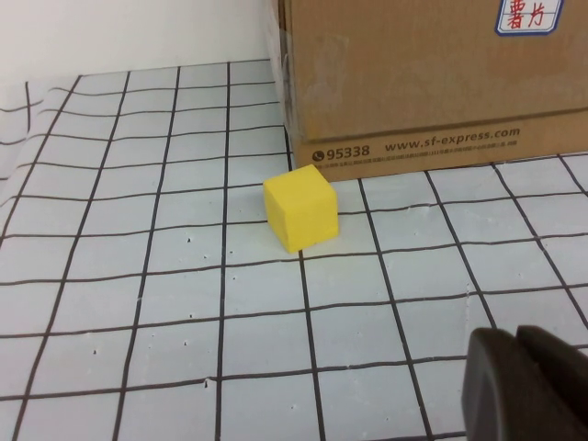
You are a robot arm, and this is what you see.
Camera-wise, the surface at column 119, row 238 or the surface at column 165, row 372, which is closer?
surface at column 165, row 372

How far from the camera would you say the yellow cube at column 300, row 208 is (meters)?
0.333

Could you check which is nearer to the camera, the surface at column 367, row 389 or the surface at column 322, row 215?
surface at column 367, row 389

Say how far the yellow cube at column 300, row 208 is from the surface at column 315, row 390. [meters]
0.108

Order the surface at column 521, row 73 and the surface at column 74, row 173 by distance to the camera: which is closest?
surface at column 521, row 73

Distance from the surface at column 322, row 215 to the surface at column 367, row 389 (meters)?
0.112

Camera-to-surface at column 315, row 390 range (meters)?
0.280

